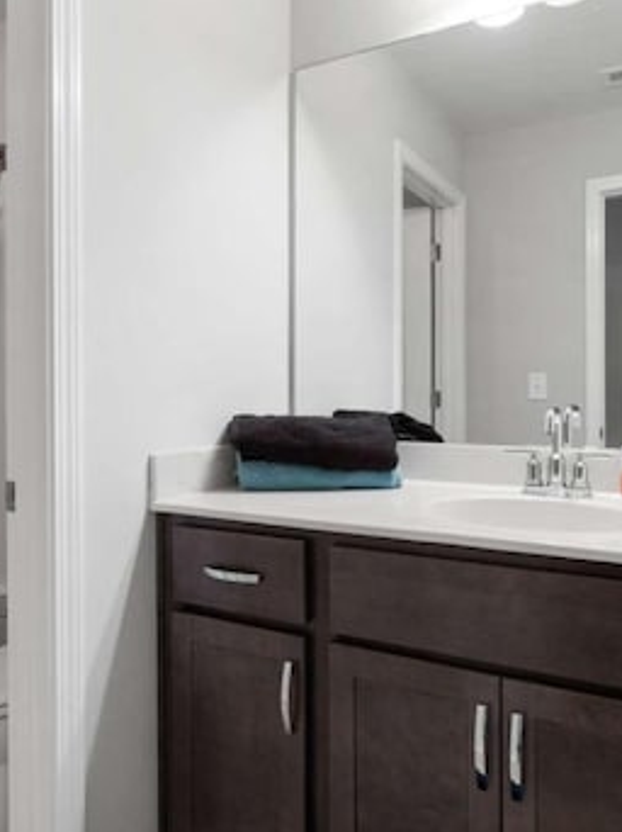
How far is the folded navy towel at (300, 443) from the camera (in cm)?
149.7
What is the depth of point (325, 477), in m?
1.495
